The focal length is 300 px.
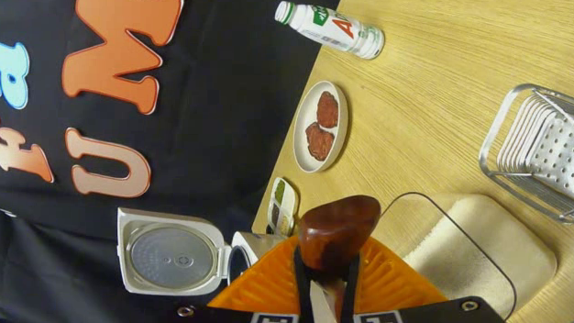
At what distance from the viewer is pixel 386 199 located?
0.414 metres

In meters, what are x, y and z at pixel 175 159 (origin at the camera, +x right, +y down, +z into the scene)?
(-0.350, 0.004, 0.885)

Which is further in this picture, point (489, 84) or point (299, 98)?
point (299, 98)

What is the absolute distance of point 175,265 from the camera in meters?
0.567

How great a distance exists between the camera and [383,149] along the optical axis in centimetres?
43.1

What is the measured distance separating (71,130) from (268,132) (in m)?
0.642

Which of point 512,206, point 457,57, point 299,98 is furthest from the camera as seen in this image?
point 299,98

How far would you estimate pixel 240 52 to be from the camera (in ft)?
2.355

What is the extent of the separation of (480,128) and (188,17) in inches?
27.17

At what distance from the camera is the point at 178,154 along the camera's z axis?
87.7 cm

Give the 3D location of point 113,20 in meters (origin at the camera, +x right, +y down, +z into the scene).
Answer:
(-0.462, -0.368, 0.574)

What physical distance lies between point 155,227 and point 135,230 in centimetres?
4.3

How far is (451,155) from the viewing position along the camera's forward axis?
304mm

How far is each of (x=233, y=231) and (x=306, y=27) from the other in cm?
96.6

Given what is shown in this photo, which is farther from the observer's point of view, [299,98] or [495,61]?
[299,98]

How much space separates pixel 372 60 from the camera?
0.472m

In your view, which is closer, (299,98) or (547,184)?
(547,184)

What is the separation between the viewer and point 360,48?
433mm

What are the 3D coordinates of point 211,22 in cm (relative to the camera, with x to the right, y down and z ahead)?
(-20.2, -38.3, 64.8)

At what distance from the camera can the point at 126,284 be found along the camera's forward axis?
1.657ft

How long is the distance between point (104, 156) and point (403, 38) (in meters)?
0.909

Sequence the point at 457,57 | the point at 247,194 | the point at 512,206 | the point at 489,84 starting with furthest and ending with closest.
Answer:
the point at 247,194
the point at 457,57
the point at 489,84
the point at 512,206

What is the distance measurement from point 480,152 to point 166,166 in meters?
0.865
